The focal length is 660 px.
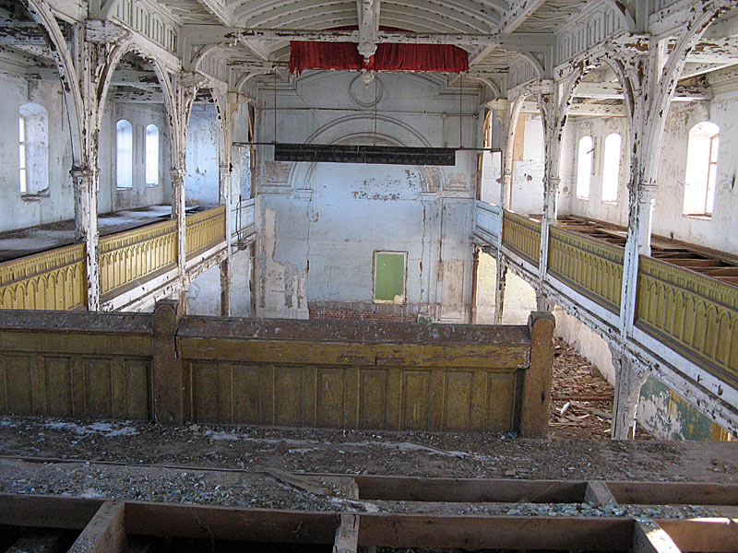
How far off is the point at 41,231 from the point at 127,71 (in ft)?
14.7

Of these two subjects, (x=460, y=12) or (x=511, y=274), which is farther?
(x=511, y=274)

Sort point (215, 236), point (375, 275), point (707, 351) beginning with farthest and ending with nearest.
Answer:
1. point (375, 275)
2. point (215, 236)
3. point (707, 351)

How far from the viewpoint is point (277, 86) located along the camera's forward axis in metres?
22.2

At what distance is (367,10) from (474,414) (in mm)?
9377

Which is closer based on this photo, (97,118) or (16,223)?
(97,118)

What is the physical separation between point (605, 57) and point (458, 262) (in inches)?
510

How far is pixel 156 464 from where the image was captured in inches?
191

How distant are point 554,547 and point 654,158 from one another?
6616mm

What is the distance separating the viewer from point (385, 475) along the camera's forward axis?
492 centimetres

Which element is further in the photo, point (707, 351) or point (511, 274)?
point (511, 274)

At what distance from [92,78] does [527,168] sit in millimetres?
17314

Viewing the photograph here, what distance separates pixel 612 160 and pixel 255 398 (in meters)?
18.3

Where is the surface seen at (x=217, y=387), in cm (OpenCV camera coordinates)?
(-136, 100, 593)

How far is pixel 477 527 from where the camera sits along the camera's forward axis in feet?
13.7

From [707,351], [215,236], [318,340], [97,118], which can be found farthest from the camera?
[215,236]

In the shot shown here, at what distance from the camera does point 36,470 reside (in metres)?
4.74

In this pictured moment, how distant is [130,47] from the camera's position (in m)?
10.8

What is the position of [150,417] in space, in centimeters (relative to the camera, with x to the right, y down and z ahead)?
(-197, 127, 598)

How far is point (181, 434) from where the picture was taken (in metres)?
5.70

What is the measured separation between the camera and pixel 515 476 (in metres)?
4.93

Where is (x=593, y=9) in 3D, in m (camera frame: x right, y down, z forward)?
(3.78, -4.49, 11.11)

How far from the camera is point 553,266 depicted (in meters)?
13.5
